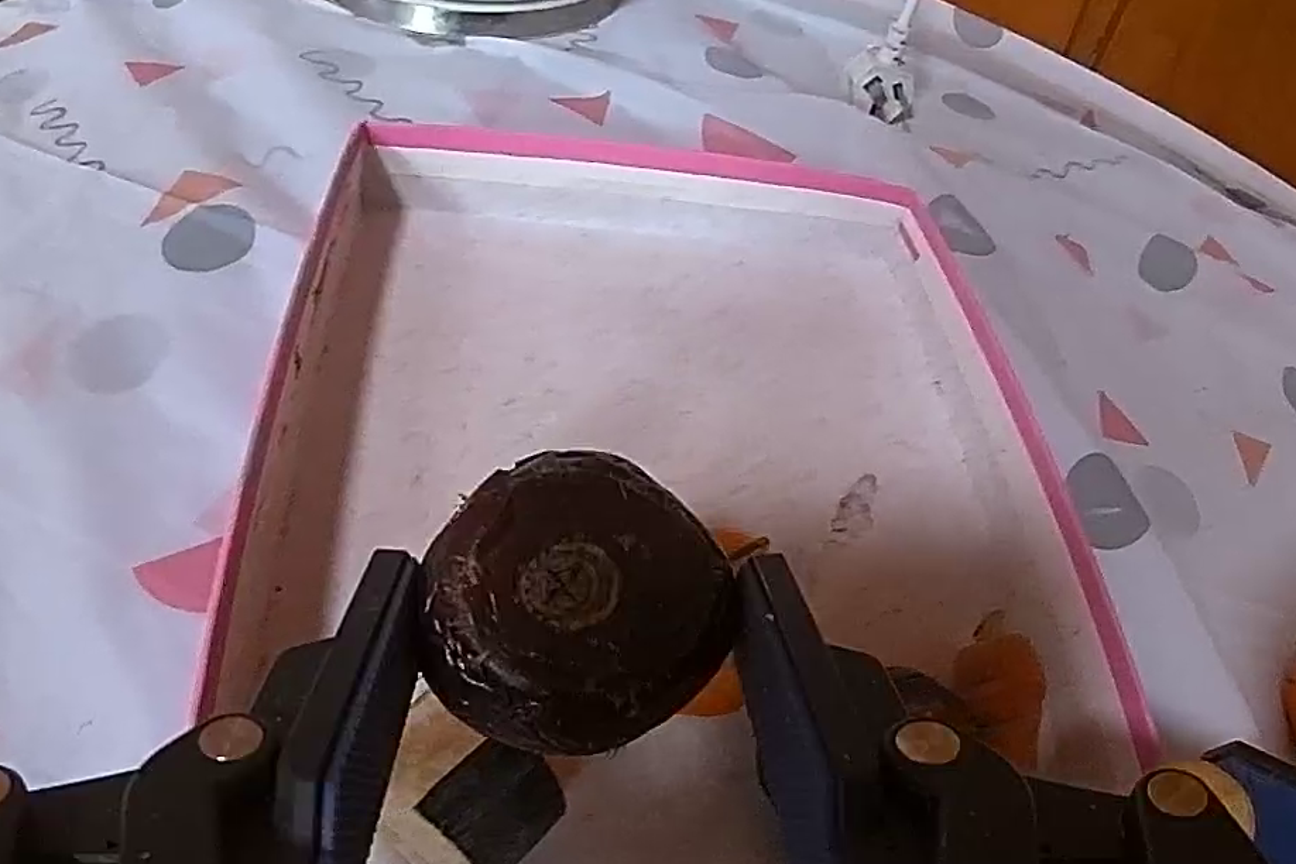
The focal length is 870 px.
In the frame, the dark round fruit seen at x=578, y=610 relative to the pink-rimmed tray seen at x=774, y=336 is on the left.
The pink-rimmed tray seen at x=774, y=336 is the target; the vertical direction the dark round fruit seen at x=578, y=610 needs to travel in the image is up.
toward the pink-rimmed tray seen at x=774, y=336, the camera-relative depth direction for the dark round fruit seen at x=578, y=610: farther
